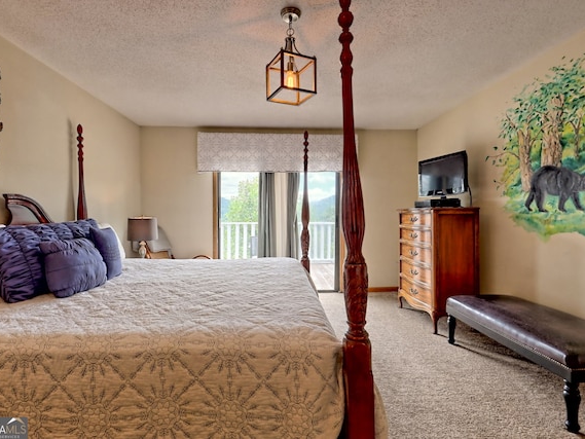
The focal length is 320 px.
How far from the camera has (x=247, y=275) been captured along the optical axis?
2321 mm

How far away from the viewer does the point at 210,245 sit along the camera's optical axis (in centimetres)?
479

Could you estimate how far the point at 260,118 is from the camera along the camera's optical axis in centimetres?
430

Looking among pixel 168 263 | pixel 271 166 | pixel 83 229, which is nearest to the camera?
pixel 83 229

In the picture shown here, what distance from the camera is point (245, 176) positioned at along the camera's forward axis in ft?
17.5

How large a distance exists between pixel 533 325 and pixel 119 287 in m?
2.65

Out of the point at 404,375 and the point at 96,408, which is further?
the point at 404,375

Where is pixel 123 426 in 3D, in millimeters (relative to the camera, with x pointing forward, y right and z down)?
(1116, -587, 719)

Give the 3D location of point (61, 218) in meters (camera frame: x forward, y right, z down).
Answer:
(2.91, -2.10, -0.01)

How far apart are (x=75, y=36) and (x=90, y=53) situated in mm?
259

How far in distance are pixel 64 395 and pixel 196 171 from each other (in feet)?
12.8

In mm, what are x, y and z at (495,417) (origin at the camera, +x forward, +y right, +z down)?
(1892, 1186, 1163)

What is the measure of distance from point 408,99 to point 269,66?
2218 mm

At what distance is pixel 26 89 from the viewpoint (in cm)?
250

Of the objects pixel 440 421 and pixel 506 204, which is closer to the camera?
pixel 440 421

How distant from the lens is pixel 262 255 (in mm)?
5294

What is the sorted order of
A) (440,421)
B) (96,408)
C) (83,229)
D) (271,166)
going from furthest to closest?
(271,166) → (83,229) → (440,421) → (96,408)

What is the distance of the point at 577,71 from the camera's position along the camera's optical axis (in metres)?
2.36

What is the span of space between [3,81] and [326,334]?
111 inches

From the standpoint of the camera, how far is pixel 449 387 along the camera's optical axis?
222 cm

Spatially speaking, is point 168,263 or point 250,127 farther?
point 250,127

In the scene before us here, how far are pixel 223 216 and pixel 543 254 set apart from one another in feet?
14.2

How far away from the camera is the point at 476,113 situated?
3501 mm
